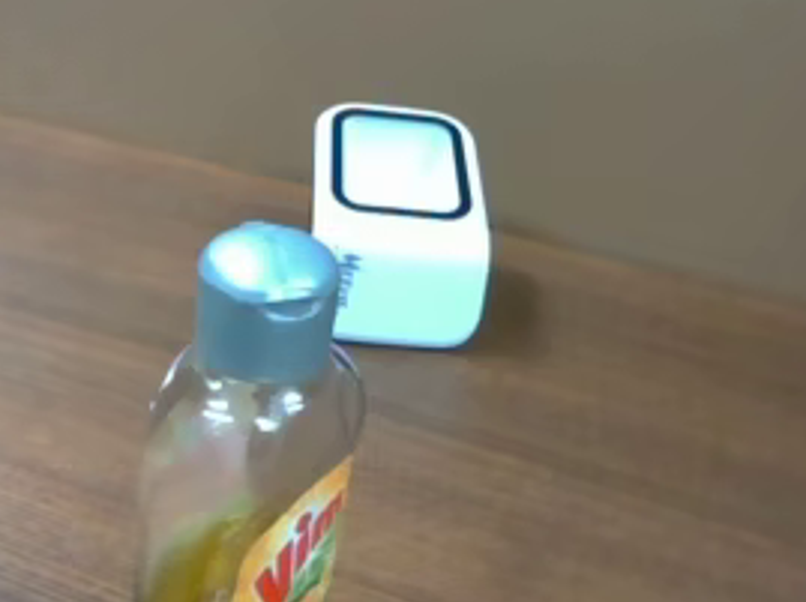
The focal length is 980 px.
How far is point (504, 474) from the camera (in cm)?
41.3
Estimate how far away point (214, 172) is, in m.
0.664
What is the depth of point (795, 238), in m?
0.584
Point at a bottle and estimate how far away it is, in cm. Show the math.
Pixel: (262, 399)
Edges: (139, 489), (340, 520)
Apparent span = sqrt((340 - 139)^2 + (520 - 489)^2) = 203 px
Physical span ≈ 4.7 cm
Distance = focal length * physical span / apparent span = 980 * 4.7 / 203 = 22.7 cm
